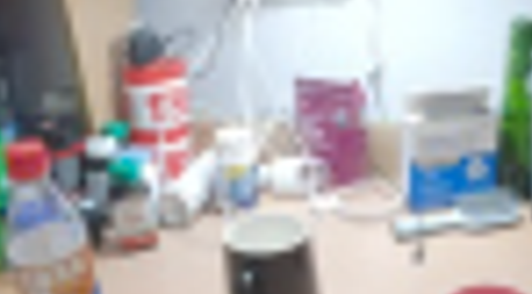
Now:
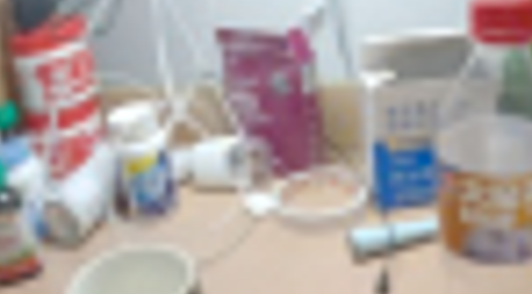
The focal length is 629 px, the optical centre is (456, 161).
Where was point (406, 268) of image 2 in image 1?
[431, 249]
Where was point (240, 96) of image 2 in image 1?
[308, 128]
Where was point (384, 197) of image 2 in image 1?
[415, 201]
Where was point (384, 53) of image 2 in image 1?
[419, 100]
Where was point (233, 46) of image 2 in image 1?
[305, 91]
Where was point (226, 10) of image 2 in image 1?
[297, 62]
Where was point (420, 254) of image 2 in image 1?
[441, 239]
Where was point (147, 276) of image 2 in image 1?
[271, 233]
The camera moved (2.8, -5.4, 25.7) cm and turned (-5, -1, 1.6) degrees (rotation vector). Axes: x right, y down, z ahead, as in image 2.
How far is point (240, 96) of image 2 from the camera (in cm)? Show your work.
In image 1: (308, 128)
Lens distortion: too large to triangulate
Depth by eye ≈ 63.8 cm
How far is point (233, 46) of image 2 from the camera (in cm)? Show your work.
In image 1: (305, 91)
Lens distortion: too large to triangulate
Depth by eye ≈ 60.7 cm
